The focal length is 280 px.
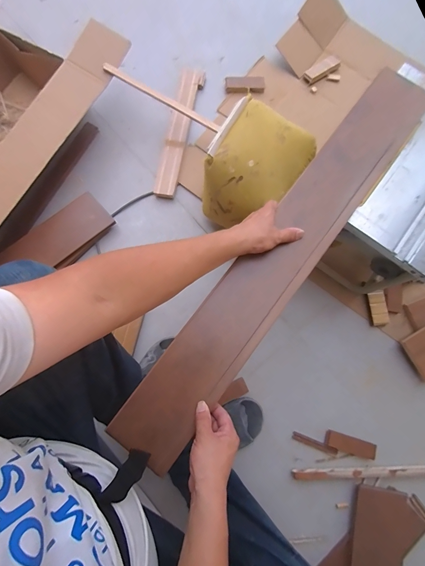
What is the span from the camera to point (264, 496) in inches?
27.96

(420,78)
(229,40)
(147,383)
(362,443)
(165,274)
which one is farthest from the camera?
(229,40)

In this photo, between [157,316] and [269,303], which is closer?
[269,303]

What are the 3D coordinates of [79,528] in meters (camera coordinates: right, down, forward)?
(-0.120, 0.222, 0.250)

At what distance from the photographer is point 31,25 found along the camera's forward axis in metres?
1.091

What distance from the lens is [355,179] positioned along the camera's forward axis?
58.1 cm

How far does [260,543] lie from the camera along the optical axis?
423mm

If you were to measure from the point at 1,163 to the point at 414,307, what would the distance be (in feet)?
3.921

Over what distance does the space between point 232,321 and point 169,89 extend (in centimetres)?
92.7

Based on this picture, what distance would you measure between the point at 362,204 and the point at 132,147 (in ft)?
2.415

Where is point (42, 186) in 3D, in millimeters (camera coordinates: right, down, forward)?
(-525, -296, 898)

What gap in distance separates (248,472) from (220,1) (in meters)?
1.554

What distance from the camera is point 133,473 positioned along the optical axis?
37.2 cm

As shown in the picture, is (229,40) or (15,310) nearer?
(15,310)

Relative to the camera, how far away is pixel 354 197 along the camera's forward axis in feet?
1.869

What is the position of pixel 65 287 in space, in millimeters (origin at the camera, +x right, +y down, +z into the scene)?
(-159, 5, 310)

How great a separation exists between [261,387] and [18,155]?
0.891 metres

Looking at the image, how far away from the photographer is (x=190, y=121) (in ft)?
3.069

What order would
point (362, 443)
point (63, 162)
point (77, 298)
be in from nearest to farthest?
point (77, 298), point (362, 443), point (63, 162)

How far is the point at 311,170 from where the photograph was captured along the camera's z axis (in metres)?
0.582

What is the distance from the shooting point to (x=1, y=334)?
24.1 cm

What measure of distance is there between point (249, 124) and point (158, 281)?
1.547 feet

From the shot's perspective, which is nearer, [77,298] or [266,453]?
[77,298]
